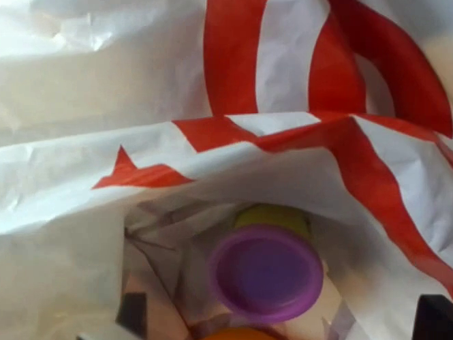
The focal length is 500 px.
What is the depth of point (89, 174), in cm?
17.8
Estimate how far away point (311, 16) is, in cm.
17.6
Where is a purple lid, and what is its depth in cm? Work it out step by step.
Pixel: (266, 264)
Edge pixels: (215, 248), (316, 299)
Size in pixels = √((316 − 215)² + (299 − 248)²) = 113 px
Physical size ≈ 4.7 cm
Depth = focal length × physical size ÷ size in pixels = 500 × 4.7 ÷ 113 = 20.8 cm
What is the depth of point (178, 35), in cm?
19.4
